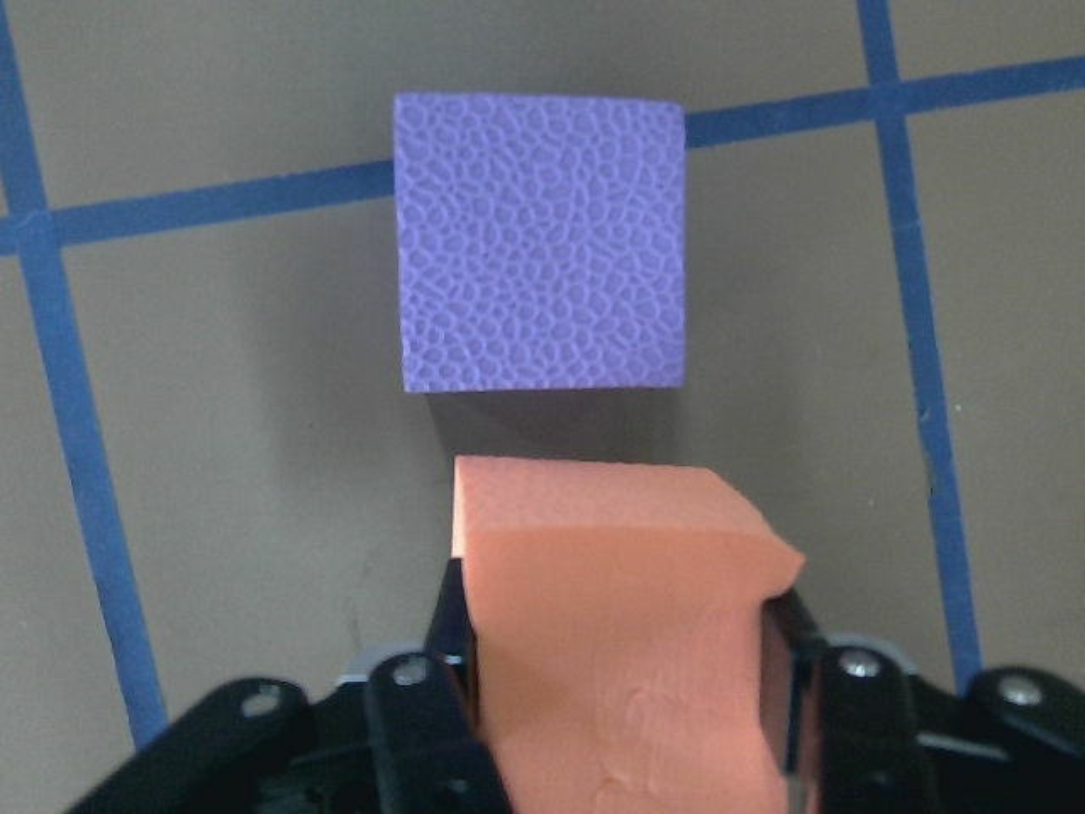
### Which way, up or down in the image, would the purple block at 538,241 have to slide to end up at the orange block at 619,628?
Down

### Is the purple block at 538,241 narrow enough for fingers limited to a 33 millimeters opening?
No

